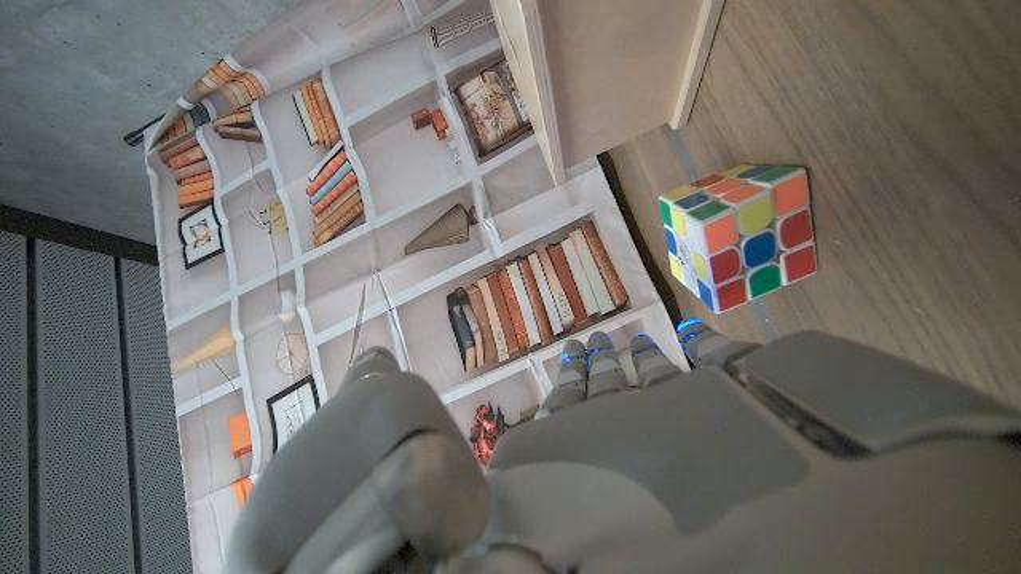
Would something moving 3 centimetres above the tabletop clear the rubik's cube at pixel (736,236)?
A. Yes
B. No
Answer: B
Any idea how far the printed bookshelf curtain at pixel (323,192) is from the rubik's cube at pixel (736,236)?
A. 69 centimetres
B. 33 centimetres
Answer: A
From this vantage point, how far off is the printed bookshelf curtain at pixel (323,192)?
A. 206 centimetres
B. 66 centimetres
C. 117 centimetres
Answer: B
